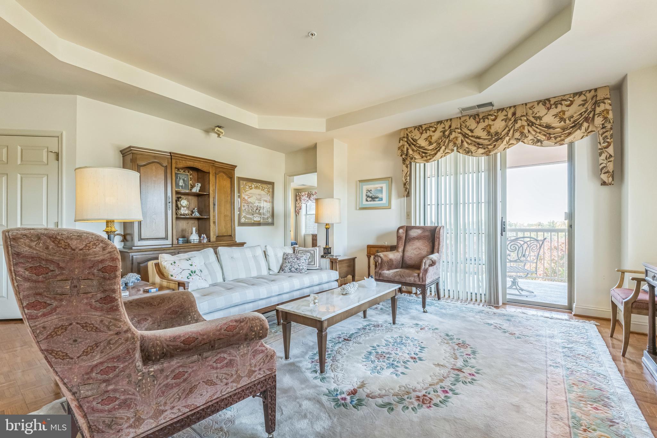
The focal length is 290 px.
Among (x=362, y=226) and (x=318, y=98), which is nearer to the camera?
(x=318, y=98)

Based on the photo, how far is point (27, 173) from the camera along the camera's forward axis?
128 inches

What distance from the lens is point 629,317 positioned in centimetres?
229

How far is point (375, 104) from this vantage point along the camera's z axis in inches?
160

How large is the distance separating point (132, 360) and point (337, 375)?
1354 millimetres

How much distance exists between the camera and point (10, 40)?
230cm

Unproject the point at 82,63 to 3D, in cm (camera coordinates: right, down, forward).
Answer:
(-232, -146, 270)

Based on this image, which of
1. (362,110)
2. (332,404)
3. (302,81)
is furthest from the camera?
(362,110)

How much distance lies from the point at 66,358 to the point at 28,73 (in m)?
3.37

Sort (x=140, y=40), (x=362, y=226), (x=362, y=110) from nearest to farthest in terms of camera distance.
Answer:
(x=140, y=40) < (x=362, y=110) < (x=362, y=226)

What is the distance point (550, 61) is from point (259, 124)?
359 centimetres

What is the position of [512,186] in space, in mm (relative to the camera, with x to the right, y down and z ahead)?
(3144, -547, 4891)

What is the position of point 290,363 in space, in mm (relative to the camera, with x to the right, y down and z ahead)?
(-290, 1090, 2170)

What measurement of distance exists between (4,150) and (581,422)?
556cm

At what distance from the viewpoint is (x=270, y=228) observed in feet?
18.5

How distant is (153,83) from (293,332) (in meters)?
3.10

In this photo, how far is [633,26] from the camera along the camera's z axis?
2.19 meters

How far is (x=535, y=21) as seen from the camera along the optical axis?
2.39m

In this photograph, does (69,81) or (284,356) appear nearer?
(284,356)

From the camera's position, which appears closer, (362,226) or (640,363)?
(640,363)

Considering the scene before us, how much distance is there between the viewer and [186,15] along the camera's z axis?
232 cm

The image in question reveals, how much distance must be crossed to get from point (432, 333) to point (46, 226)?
182 inches

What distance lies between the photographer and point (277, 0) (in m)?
2.18
